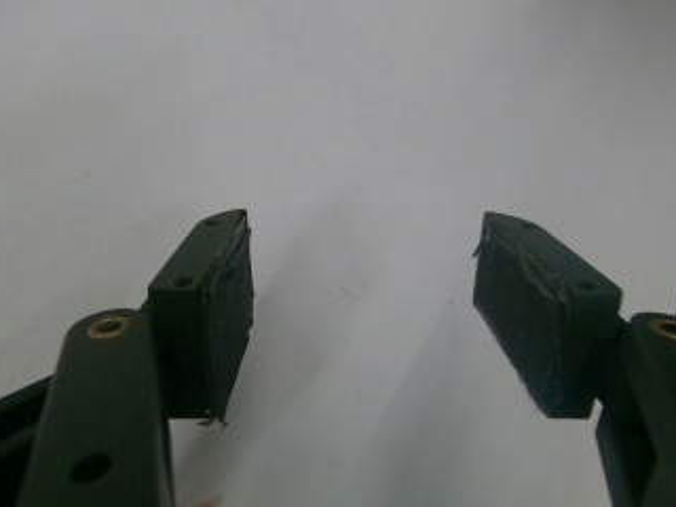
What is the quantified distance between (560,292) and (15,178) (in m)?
0.145

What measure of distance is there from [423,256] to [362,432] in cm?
6.0

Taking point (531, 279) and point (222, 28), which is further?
point (222, 28)

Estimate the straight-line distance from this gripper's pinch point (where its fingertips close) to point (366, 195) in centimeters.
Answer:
5.3

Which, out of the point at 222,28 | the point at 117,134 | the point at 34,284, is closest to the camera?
the point at 34,284

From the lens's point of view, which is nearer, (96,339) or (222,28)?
(96,339)

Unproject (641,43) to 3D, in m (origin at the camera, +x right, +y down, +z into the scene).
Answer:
(0.150, -0.104, 0.225)

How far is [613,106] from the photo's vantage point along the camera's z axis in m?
0.204

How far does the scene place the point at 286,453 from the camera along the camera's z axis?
0.124 metres

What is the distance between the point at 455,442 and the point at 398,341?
0.111ft

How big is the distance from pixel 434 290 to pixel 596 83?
13.6 centimetres

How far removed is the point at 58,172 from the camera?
0.444 ft

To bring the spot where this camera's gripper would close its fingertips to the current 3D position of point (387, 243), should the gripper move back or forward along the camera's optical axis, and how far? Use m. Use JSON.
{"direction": "forward", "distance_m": 0.046}

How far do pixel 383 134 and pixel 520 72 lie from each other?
77 mm

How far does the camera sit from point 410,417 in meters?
0.135

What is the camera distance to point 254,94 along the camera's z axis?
161 millimetres

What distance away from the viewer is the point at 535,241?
9.2 cm

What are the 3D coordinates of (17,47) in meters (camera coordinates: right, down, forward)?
(-0.103, -0.066, 0.146)

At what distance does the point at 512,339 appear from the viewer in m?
0.094

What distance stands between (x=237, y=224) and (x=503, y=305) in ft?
0.191

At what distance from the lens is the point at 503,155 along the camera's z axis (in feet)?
0.587

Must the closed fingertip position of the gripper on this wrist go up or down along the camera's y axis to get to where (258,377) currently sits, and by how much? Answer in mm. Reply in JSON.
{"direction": "down", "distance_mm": 39}

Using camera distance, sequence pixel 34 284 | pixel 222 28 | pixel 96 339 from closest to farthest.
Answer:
pixel 96 339, pixel 34 284, pixel 222 28

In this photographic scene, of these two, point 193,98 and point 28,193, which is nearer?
point 28,193

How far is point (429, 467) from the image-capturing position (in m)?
0.131

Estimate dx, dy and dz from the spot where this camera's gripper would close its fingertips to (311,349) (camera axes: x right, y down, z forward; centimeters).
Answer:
(-1.2, 3.3, 2.7)

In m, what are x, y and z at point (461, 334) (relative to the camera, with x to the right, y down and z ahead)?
(0.040, 0.026, 0.148)
